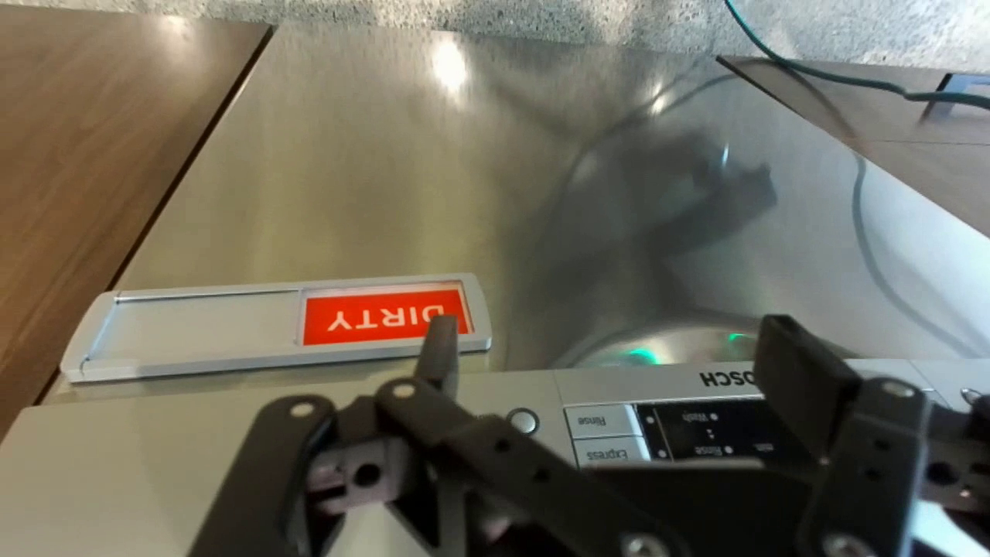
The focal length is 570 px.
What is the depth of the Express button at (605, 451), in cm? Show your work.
Actual span ≈ 2.9 cm
Opposite edges: (575, 454), (646, 448)
Span in pixels = √((646 − 575)² + (454 − 448)²) = 71 px
Depth = focal length × actual span / span in pixels = 570 × 2.9 / 71 = 23.3 cm
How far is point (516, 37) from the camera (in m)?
0.789
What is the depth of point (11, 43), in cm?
55.1
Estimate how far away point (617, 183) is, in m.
0.433
